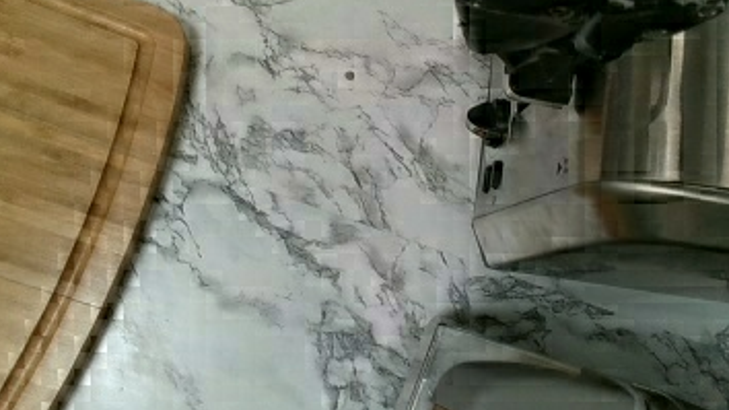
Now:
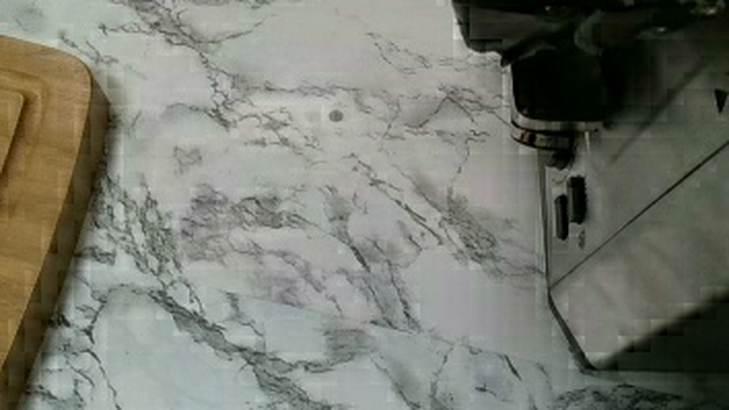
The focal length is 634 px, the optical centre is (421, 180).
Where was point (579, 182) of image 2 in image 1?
[499, 165]
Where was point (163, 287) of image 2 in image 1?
[229, 183]
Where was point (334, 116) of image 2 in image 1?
[348, 75]
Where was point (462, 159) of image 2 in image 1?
[433, 118]
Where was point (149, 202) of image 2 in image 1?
[219, 125]
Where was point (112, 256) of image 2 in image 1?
[194, 159]
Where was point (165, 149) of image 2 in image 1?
[230, 86]
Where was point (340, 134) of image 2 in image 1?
[351, 90]
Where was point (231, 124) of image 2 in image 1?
[276, 73]
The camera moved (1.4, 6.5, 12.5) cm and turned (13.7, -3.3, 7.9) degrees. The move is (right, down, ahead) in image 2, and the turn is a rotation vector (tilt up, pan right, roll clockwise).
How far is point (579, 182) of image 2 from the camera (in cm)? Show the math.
Same point in image 1: (499, 165)
Lens distortion: small
Corrected for the turn = (499, 165) rotated by (-13.7, 3.3, -7.9) degrees = (546, 305)
Disparity in y = 305 − 182 = 123 px
Pixels from centre = 305 − 180 = 125 px
Depth = (focal length × move down − pixels from centre × move ahead) / disparity = (634 × 6.5 − 125 × 12.5) / 123 = (4121 − 1562.5) / 123 = 2558.5 / 123 = 20.8 cm
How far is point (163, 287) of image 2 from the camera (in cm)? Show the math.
Same point in image 1: (229, 183)
Lens distortion: small
Corrected for the turn = (229, 183) rotated by (-13.7, 3.3, -7.9) degrees = (275, 361)
Disparity in x = 275 − 163 = 112 px
Pixels from centre = 275 − 421 = -146 px
Depth = (focal length × move right − pixels from centre × move ahead) / disparity = (634 × 1.4 − (-146) × 12.5) / 112 = (887.6 − (-1825)) / 112 = 2712.6 / 112 = 24.2 cm
